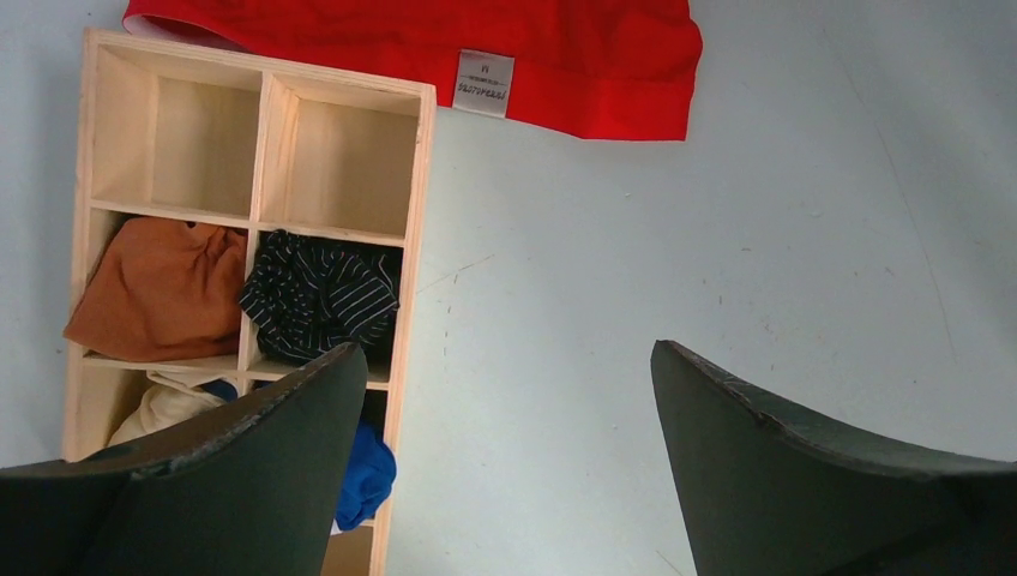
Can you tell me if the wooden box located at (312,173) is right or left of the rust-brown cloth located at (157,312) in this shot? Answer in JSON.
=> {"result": "right"}
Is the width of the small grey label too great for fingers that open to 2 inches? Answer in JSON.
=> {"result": false}
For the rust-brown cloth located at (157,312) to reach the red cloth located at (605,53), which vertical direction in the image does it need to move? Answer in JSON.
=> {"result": "up"}
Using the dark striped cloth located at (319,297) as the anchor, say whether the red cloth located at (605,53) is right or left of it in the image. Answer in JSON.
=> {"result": "right"}
